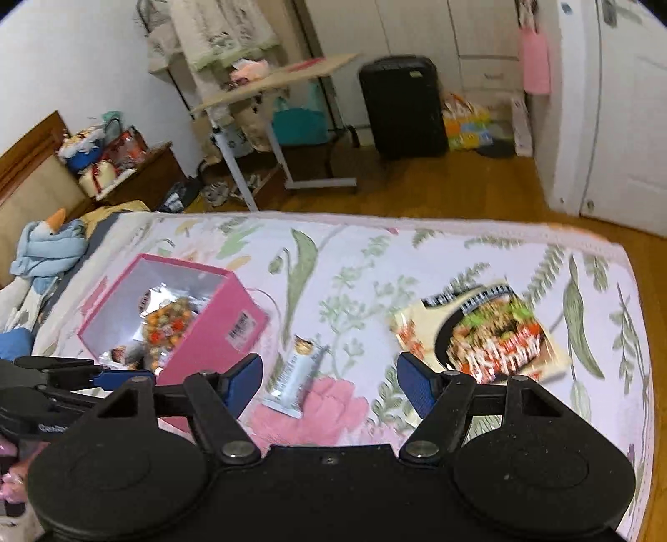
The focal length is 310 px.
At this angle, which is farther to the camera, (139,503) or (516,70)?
(516,70)

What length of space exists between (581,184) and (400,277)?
1035mm

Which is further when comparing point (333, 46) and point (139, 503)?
point (333, 46)

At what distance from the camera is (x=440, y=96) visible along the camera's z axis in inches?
52.31

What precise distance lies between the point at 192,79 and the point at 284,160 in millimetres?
1015

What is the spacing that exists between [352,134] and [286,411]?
5.595 ft

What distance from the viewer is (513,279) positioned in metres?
0.366

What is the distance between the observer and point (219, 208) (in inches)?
65.44

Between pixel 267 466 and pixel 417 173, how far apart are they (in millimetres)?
1530

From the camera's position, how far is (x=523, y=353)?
0.863 feet

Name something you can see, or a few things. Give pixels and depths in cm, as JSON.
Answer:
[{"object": "white snack bar", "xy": [298, 377], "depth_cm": 34.2}]

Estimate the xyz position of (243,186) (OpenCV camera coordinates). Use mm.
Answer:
(-352, -424, 1198)

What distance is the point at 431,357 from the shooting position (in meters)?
0.296

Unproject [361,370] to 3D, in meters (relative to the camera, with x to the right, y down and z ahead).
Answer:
(0.038, 0.095, 0.355)

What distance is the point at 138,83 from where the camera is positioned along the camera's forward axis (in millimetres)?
1308

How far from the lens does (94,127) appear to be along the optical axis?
1052 millimetres

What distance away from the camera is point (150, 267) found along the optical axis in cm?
54.0

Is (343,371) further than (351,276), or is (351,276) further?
(351,276)
